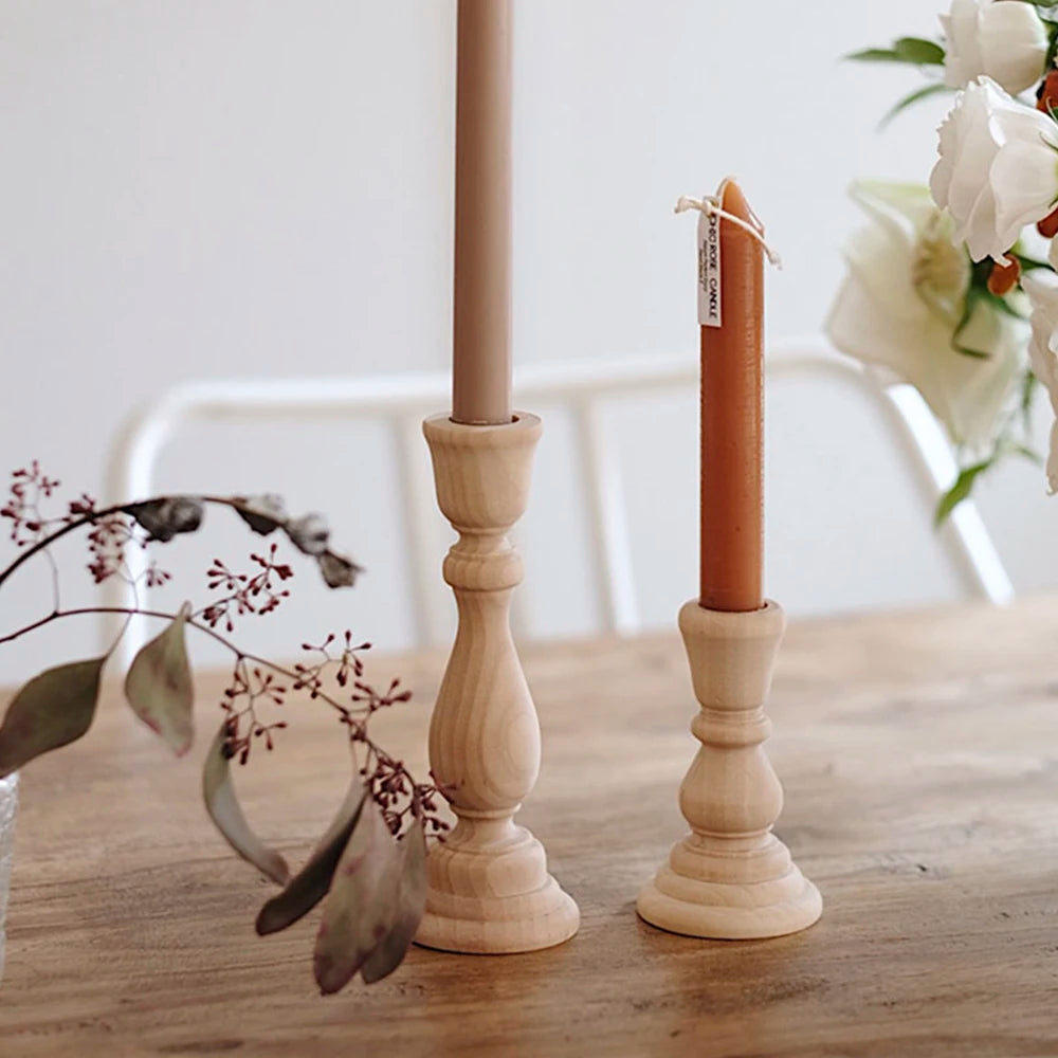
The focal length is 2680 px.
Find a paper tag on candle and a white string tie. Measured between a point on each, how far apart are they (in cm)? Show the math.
Paper tag on candle: pixel (709, 270), depth ≈ 89.0 cm
White string tie: pixel (729, 217), depth ≈ 87.8 cm
Offset across the image ≈ 1.7 cm
Depth offset = 89.0 - 87.8 = 1.2 cm
Total distance = √(offset across the image² + depth offset²) = √(1.7² + 1.2²) = 2.1 cm
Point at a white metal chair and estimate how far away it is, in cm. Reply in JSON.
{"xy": [590, 452], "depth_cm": 155.4}
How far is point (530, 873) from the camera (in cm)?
91.5
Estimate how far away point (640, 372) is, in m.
1.54
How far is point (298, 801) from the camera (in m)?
1.08
